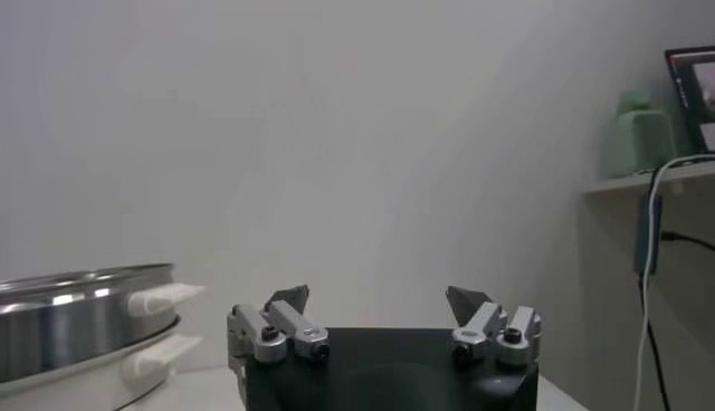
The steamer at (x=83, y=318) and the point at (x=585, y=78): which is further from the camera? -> The point at (x=585, y=78).
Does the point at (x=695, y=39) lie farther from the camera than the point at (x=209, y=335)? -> yes
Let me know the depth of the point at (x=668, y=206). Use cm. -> Its depth is about 79.8 centimetres.
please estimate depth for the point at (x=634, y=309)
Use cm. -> That's 77.8 centimetres.
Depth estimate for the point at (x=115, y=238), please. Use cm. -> About 71.3 centimetres.
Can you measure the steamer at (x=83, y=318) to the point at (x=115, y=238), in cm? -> 45.1 centimetres or so.
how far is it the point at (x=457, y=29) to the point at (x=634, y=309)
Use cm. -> Around 71.4 centimetres, point to point.
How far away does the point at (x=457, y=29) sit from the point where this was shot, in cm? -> 79.0 centimetres or so.
